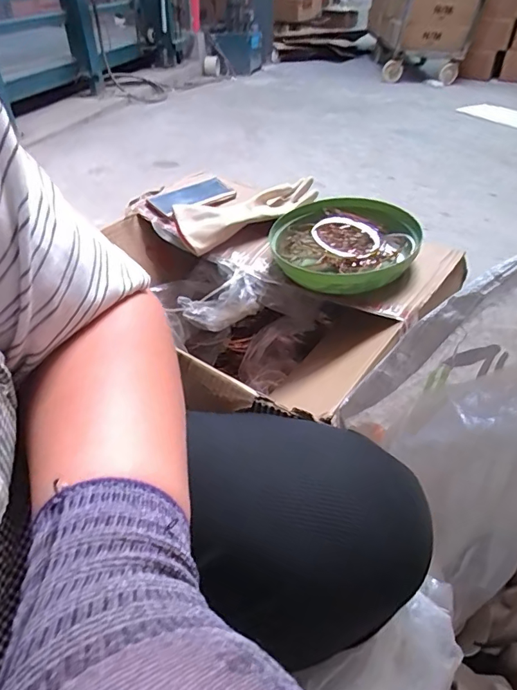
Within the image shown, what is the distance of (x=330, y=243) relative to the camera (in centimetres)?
73.3

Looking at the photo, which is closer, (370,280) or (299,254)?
(370,280)

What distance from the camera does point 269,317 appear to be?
0.912 m

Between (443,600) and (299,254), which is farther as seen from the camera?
(299,254)

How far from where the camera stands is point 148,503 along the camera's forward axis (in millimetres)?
182

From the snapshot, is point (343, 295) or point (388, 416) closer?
point (388, 416)

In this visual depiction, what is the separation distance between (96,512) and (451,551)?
390 mm

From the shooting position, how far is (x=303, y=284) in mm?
700

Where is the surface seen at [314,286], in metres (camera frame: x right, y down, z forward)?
(0.083, -0.087, 0.693)

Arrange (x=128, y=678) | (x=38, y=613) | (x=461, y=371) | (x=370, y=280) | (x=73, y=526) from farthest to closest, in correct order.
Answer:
1. (x=370, y=280)
2. (x=461, y=371)
3. (x=73, y=526)
4. (x=38, y=613)
5. (x=128, y=678)

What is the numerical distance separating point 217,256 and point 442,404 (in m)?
0.471

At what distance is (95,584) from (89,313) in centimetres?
15.7

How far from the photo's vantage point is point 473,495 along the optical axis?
1.344 ft

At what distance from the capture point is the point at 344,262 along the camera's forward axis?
0.716 metres

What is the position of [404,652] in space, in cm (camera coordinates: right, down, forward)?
(11.2, 23.5, 36.0)

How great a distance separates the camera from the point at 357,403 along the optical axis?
0.466 metres

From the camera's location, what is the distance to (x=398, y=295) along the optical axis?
67.8 centimetres

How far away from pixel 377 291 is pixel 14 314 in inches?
21.57

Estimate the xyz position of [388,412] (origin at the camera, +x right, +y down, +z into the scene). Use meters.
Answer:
(0.143, 0.074, 0.516)

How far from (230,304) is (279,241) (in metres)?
0.140

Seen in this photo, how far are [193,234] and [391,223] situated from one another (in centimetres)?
32.2

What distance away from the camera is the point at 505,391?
393 mm

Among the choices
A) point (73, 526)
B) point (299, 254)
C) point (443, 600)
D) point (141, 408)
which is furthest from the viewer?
point (299, 254)
